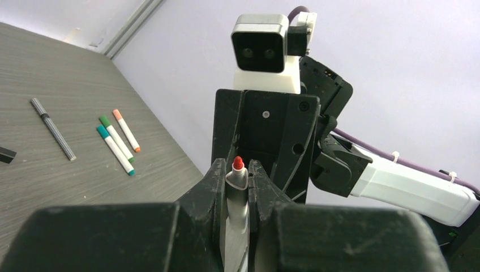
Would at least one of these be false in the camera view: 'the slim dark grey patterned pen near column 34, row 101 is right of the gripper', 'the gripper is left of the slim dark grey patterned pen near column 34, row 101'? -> Yes
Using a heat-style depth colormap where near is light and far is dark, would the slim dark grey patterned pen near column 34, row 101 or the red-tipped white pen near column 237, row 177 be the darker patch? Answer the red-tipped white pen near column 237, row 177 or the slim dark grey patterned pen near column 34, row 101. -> The slim dark grey patterned pen
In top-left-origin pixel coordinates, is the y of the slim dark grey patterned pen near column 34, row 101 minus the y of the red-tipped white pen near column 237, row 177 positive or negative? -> Negative
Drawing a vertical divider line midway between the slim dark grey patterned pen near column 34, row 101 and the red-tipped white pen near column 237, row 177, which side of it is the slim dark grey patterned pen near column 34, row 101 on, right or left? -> Left
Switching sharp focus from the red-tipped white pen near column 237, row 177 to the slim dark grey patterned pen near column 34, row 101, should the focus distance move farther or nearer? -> Farther
